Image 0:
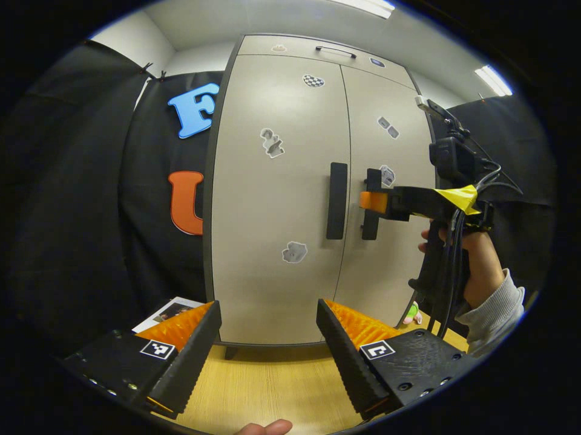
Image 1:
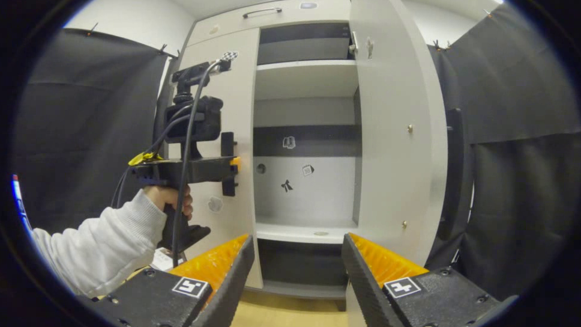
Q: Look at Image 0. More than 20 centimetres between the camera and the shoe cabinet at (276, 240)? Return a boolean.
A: True
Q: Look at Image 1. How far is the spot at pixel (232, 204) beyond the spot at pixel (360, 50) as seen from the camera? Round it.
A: Just about 14 centimetres.
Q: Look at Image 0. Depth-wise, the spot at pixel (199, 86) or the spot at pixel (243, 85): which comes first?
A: The spot at pixel (243, 85) is nearer the lens.
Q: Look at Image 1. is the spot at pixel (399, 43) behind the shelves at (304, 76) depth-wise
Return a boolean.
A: False
